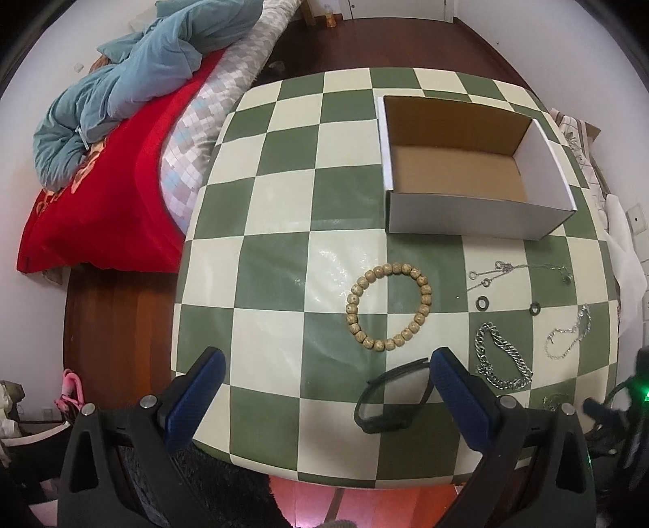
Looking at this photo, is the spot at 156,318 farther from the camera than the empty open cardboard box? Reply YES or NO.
YES

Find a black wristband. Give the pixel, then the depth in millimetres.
391,399, 191 millimeters

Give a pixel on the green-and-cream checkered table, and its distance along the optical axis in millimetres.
283,252, 246 millimeters

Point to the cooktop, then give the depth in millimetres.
no cooktop in this image

